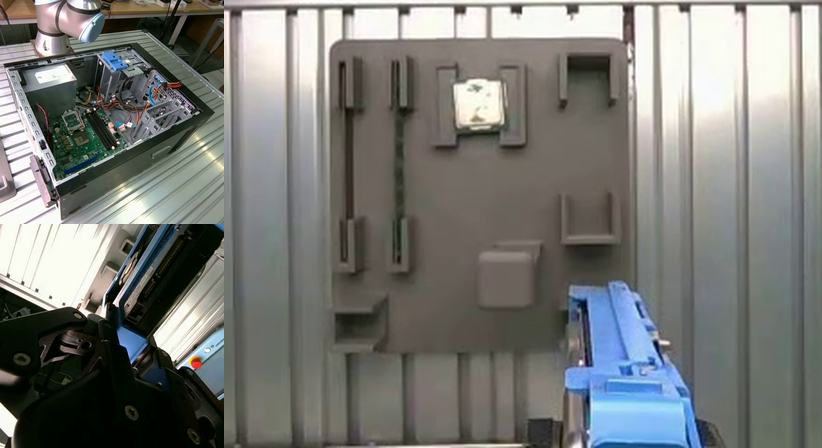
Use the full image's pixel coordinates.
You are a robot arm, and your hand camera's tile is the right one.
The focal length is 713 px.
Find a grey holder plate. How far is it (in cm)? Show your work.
Position in the image: (481, 184)
Edges: (477, 38), (485, 350)
Apparent span = √((485 - 477)² + (350 - 38)²) = 312 px
Actual span ≈ 21.8 cm
Depth = focal length × actual span / apparent span = 713 × 21.8 / 312 = 49.8 cm
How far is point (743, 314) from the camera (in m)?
0.507
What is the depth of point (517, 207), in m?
0.494
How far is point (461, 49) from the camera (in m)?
0.492
